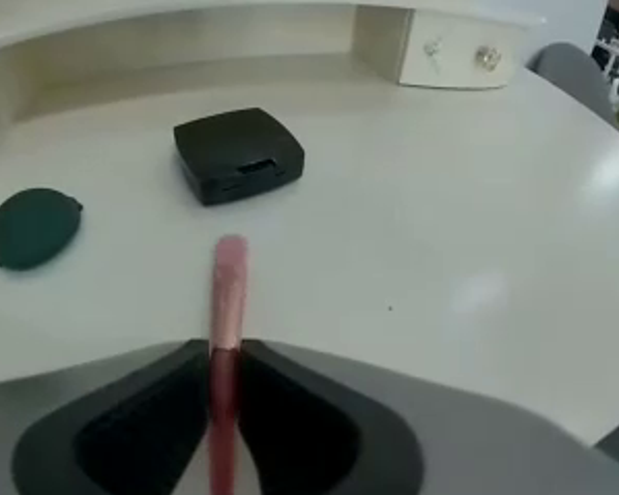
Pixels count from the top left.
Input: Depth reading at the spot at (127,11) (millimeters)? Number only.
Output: 153
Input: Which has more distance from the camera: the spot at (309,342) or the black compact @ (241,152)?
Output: black compact @ (241,152)
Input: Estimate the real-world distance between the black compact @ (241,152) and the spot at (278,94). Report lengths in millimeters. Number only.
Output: 128
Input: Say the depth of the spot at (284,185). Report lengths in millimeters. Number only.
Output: 180
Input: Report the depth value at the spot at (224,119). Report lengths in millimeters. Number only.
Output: 183
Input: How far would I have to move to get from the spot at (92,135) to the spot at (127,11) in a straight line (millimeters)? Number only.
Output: 100
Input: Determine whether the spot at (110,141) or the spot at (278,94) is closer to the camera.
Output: spot at (110,141)
